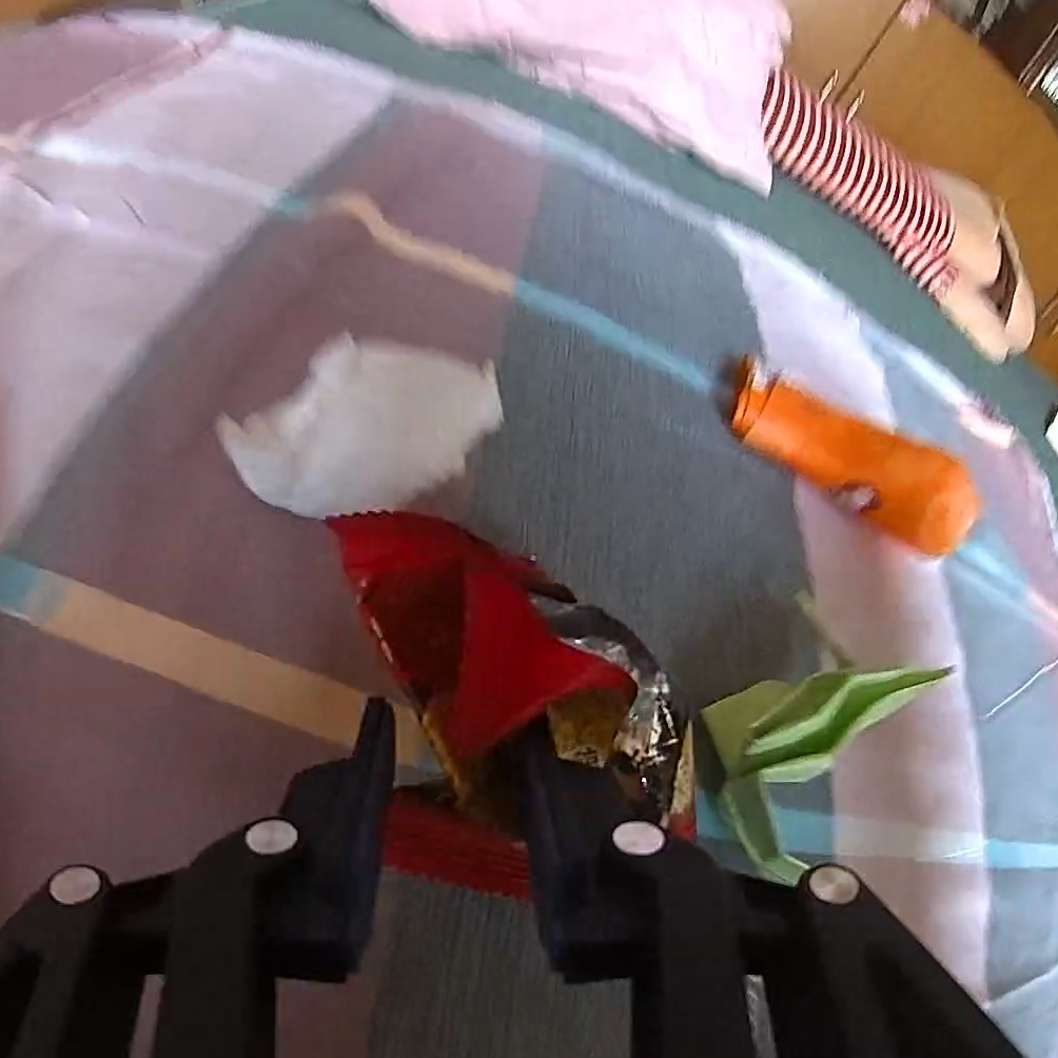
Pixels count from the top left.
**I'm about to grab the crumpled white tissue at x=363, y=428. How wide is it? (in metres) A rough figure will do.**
It's about 0.07 m across.

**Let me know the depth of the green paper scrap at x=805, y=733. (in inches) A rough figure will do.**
Looks like 6 in.

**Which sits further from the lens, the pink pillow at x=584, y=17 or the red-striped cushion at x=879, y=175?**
The red-striped cushion is farther.

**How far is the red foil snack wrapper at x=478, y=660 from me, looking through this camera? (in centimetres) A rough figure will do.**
It's about 10 cm away.

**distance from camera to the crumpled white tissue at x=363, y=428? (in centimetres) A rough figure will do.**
About 16 cm.

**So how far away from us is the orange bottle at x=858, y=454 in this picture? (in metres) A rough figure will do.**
Approximately 0.26 m.

